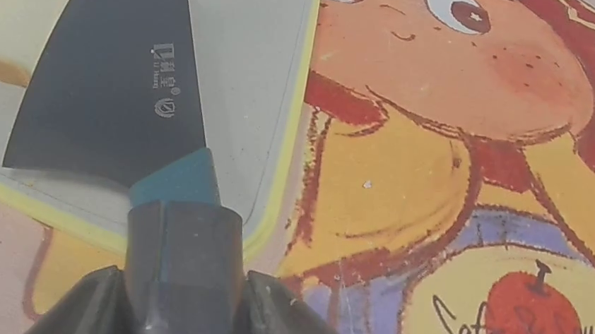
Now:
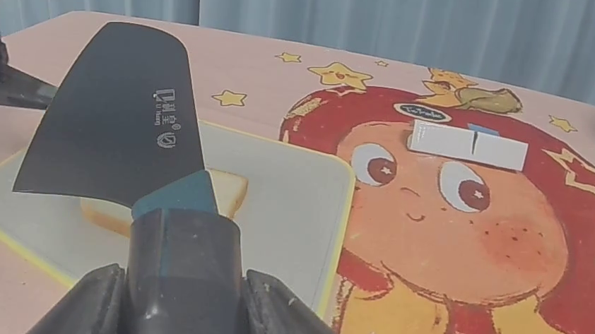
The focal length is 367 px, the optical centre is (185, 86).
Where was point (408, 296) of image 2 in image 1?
[411, 129]
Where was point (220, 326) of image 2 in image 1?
on the gripper
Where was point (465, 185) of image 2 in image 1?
[458, 6]
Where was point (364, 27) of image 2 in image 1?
out of view
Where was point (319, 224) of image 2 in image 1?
[275, 42]
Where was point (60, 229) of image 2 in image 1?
out of view
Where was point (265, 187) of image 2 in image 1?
[200, 7]
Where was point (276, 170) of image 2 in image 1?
out of view
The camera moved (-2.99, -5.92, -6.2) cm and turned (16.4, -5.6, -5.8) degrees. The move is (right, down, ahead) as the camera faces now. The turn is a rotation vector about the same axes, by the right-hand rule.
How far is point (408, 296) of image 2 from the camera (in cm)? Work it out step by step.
In image 1: (411, 129)
Lens distortion: too large to triangulate
Estimated depth ≈ 17.7 cm
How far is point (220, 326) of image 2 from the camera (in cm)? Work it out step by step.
In image 1: it moves with the camera, so can't triangulate
Estimated depth ≈ 6.8 cm
